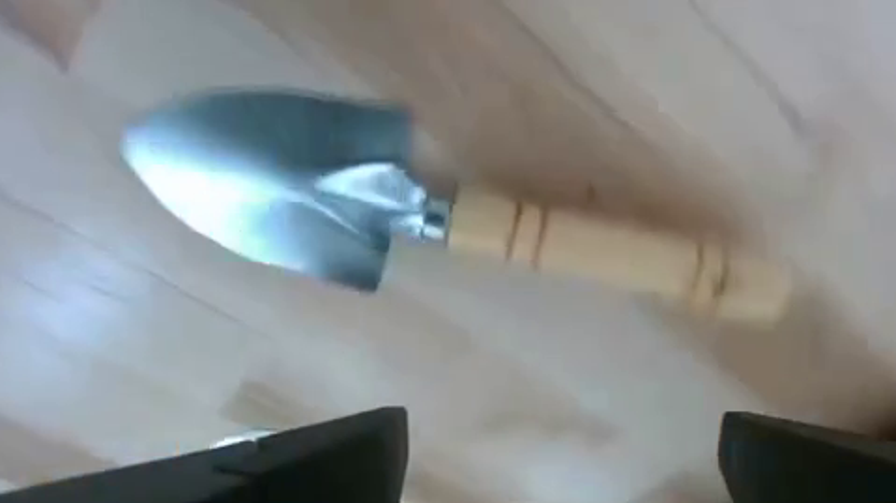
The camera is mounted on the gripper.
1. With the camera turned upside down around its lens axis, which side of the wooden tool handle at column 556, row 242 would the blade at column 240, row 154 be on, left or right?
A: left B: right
B
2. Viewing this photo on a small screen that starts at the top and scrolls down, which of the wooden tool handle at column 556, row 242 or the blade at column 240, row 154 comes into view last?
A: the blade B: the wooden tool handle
B
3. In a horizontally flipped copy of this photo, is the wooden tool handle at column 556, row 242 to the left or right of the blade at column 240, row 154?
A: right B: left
B
